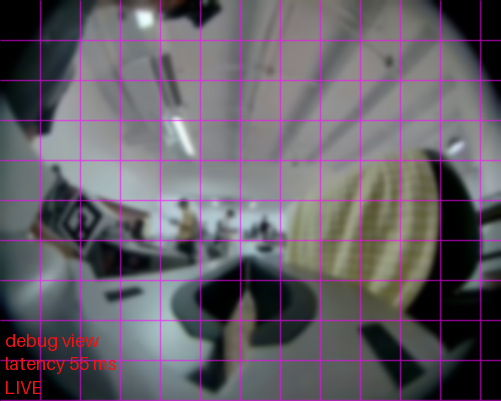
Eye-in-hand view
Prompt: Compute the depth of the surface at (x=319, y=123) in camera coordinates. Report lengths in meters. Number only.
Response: 2.58

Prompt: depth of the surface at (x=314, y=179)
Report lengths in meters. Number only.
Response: 4.27

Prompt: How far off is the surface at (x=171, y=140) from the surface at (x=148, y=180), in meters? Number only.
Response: 1.89

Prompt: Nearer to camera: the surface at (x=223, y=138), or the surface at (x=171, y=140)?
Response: surface at (x=171, y=140)

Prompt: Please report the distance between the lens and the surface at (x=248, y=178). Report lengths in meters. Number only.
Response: 4.15

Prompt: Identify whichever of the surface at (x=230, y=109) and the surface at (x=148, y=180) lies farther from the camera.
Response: surface at (x=148, y=180)

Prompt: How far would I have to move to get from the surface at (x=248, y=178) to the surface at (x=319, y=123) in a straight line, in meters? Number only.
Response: 2.76

